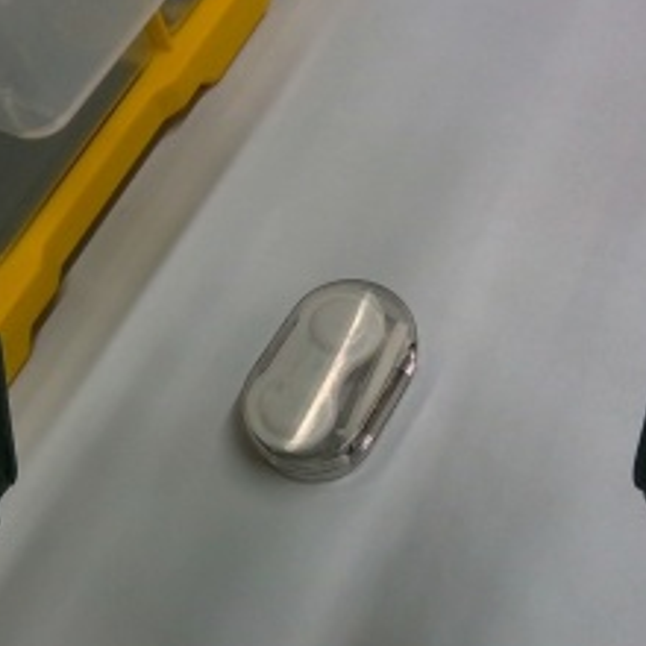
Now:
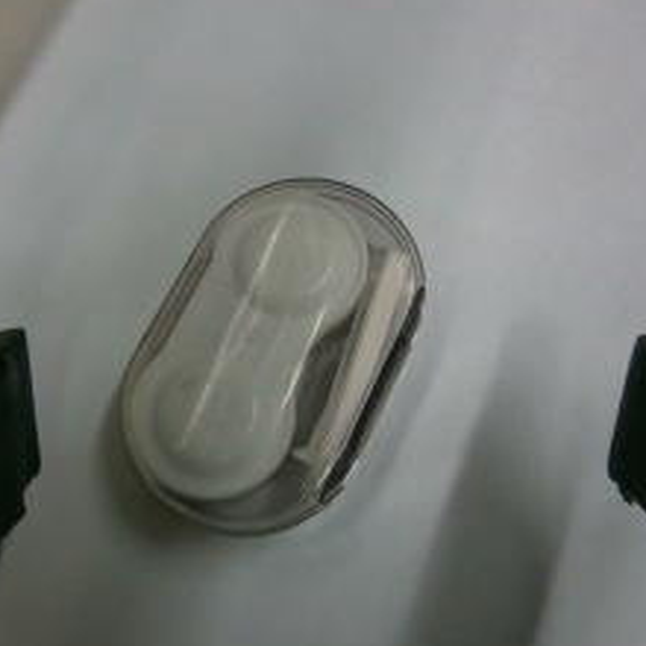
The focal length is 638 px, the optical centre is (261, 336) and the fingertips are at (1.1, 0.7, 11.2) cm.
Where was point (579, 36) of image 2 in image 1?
[537, 198]
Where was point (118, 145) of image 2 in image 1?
[246, 257]
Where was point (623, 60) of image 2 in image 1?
[563, 213]
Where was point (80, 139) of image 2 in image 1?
[223, 253]
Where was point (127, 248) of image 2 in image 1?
[248, 318]
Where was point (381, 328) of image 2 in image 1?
[389, 363]
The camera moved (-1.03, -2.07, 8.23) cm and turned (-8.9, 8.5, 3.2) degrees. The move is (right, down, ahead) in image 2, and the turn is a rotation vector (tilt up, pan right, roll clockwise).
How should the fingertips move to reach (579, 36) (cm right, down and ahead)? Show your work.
In image 1: (537, 198)
Lens distortion: small
With the camera's turn undone = (537, 198) rotated by (8.9, -8.5, -3.2) degrees = (430, 87)
Disparity in x = 430 - 579 = -149 px
Pixels from centre = 430 - 261 = 169 px
Depth = (focal length · move right - pixels from centre · move ahead) / disparity = (638 · (-1.03) - 169 · 8.23) / (-149) = (-657.14 - 1390.87) / (-149) = -2048.01 / (-149) = 13.7 cm
Right of the camera ≈ 6.9 cm
Down from the camera ≈ -6.6 cm
Offset = (right, down, depth) - fingertips = (6.9, -6.6, 13.7) - (1.1, 0.7, 11.2) = (5.8, -7.3, 2.5) cm
Between the fingers? no
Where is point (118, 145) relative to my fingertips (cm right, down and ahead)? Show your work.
In image 1: (246, 257)
Lens distortion: small
With the camera's turn undone = (246, 257) rotated by (8.9, -8.5, -3.2) degrees = (141, 155)
Disparity in x = 141 - 118 = 23 px
Pixels from centre = 141 - 261 = -120 px
Depth = (focal length · move right - pixels from centre · move ahead) / disparity = (638 · (-1.03) - (-120) · 8.23) / 23 = (-657.14 - (-987.6)) / 23 = 330.46 / 23 = 14.4 cm
Right of the camera = (x - centre x) · depth / focal length = (118 - 261) · 14.4 / 638 = -3.2 cm
Down from the camera = (y - centre y) · depth / focal length = (145 - 336) · 14.4 / 638 = -4.3 cm
Offset = (right, down, depth) - fingertips = (-3.2, -4.3, 14.4) - (1.1, 0.7, 11.2) = (-4.3, -5.0, 3.2) cm
Between the fingers? no
